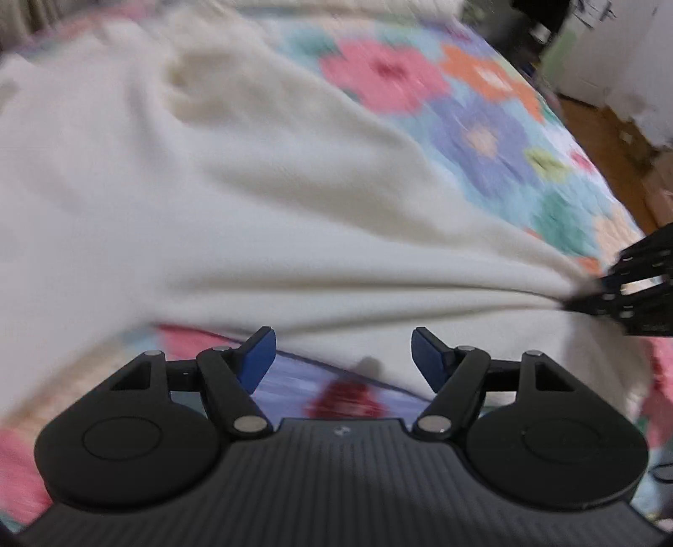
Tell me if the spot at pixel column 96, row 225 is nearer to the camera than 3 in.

No.

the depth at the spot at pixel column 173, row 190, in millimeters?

That's 195 mm.

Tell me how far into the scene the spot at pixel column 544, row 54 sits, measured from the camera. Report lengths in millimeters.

The spot at pixel column 544, row 54 sits about 1370 mm away.

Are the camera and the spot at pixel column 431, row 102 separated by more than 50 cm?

No.

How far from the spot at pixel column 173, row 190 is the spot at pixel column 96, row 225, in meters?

Roughly 0.07 m in a straight line.

